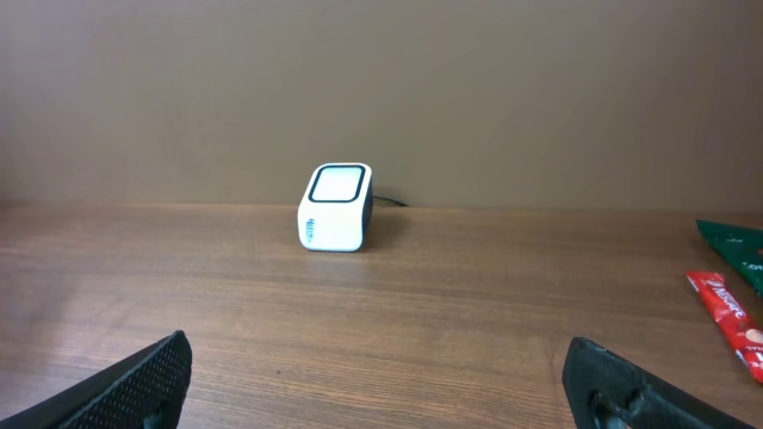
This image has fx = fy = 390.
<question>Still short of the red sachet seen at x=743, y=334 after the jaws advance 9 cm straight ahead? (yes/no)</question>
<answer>yes</answer>
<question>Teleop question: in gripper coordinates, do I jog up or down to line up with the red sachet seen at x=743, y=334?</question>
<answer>Shift down.</answer>
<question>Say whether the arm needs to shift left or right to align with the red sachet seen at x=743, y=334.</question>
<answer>For the red sachet seen at x=743, y=334, it's right.</answer>
